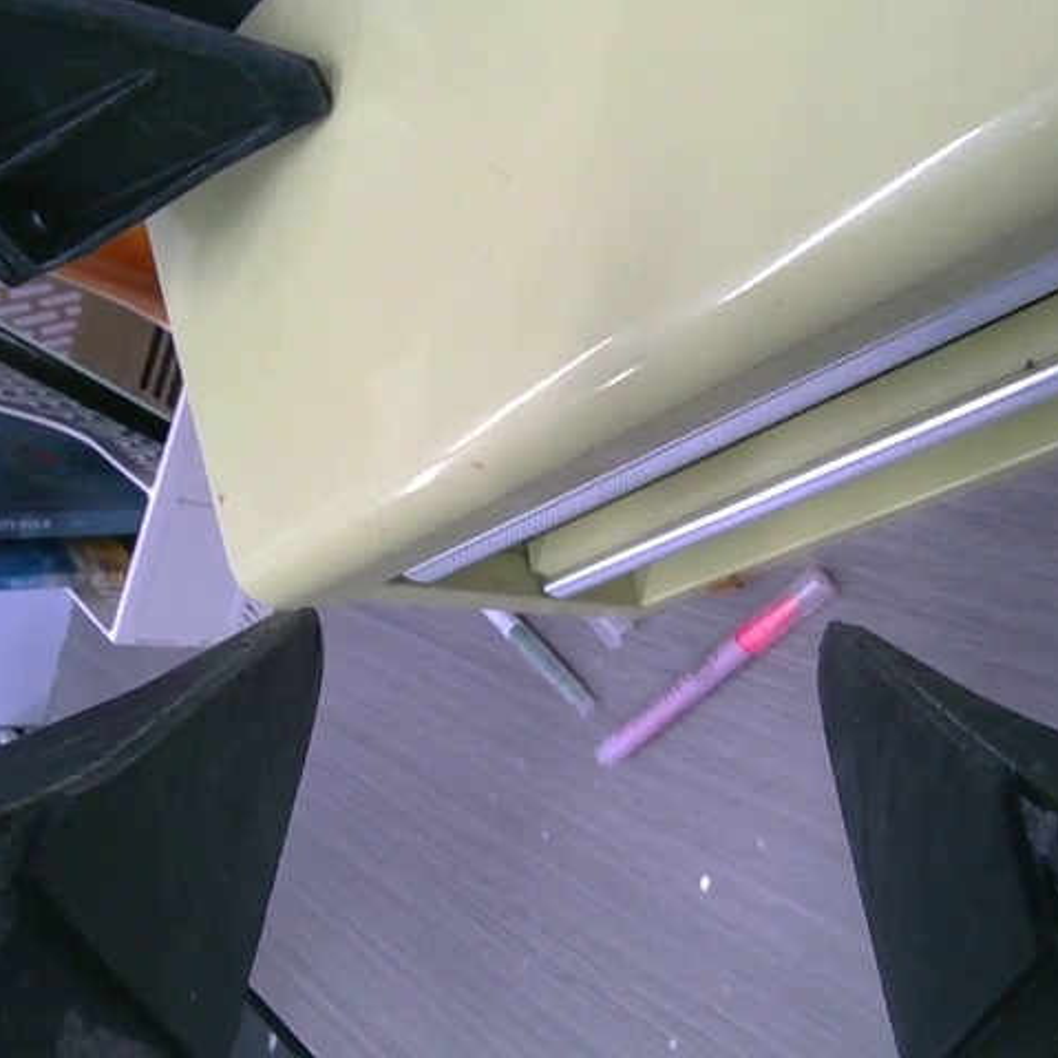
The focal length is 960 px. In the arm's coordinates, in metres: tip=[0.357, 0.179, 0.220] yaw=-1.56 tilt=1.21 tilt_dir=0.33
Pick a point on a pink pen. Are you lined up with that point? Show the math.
Pink pen: pixel (813, 588)
Where the gripper would land if it went straight down: (974, 689)
Offset right in the image ≈ -0.053 m
Offset up in the image ≈ 0.038 m
Image right, in the arm's axes = (cos(yaw), sin(yaw)) = (cos(-1.56), sin(-1.56)) = (0.011, -1.000)
Image up, in the arm's axes = (-sin(yaw), cos(yaw)) = (1.000, 0.011)
Move = offset right × image right + offset up × image up = -0.053 × (0.011, -1.000) + 0.038 × (1.000, 0.011) = (0.037, 0.053) m
New position = tip + move = (0.357, 0.179) + (0.037, 0.053) = (0.394, 0.232) m
Distance to move = √(0.037² + 0.053²) = 0.065 m
Lined up (within 0.02 m)? 0.065 ≥ 0.02, so no
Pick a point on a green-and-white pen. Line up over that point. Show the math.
Green-and-white pen: pixel (540, 650)
Where the gripper would land if it went straight down: (974, 689)
Offset right in the image ≈ -0.183 m
Offset up in the image ≈ 0.022 m
Image right, in the arm's axes = (cos(yaw), sin(yaw)) = (cos(-1.56), sin(-1.56)) = (0.011, -1.000)
Image up, in the arm's axes = (-sin(yaw), cos(yaw)) = (1.000, 0.011)
Move = offset right × image right + offset up × image up = -0.183 × (0.011, -1.000) + 0.022 × (1.000, 0.011) = (0.020, 0.183) m
New position = tip + move = (0.357, 0.179) + (0.020, 0.183) = (0.377, 0.362) m
Distance to move = √(0.020² + 0.183²) = 0.184 m
Lined up already (within 0.02 m)? 0.184 ≥ 0.02, so no
